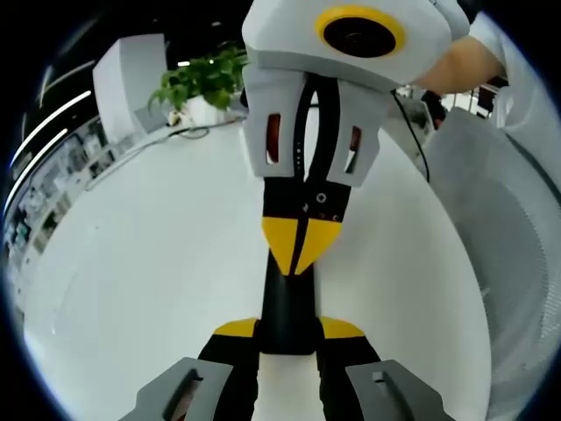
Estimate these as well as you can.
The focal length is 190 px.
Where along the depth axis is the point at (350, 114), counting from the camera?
The point at (350, 114) has a depth from the camera of 8 centimeters.
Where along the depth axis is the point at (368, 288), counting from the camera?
The point at (368, 288) has a depth from the camera of 14 centimeters.
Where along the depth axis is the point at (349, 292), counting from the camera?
The point at (349, 292) has a depth from the camera of 14 centimeters.
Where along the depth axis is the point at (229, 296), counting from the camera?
The point at (229, 296) has a depth from the camera of 15 centimeters.
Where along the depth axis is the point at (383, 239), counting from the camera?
The point at (383, 239) has a depth from the camera of 18 centimeters.
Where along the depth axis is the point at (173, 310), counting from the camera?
The point at (173, 310) has a depth from the camera of 13 centimeters.
